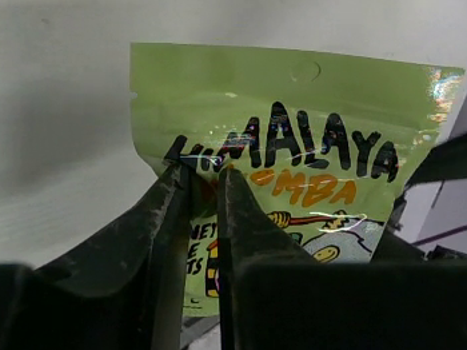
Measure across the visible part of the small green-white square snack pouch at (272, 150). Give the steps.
Physical span: about 8.5 cm
Endpoints: (132, 134), (416, 167)
Apparent span = sqrt((416 - 132)^2 + (167 - 134)^2) = 286 px
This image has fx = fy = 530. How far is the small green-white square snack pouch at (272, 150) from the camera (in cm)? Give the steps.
Depth = focal length * physical span / apparent span = 530 * 8.5 / 286 = 15.8 cm
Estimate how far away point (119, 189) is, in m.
0.24
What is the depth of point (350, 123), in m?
0.15
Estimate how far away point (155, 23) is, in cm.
21.0
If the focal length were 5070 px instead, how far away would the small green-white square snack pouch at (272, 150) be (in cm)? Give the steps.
Depth = focal length * physical span / apparent span = 5070 * 8.5 / 286 = 150.7 cm
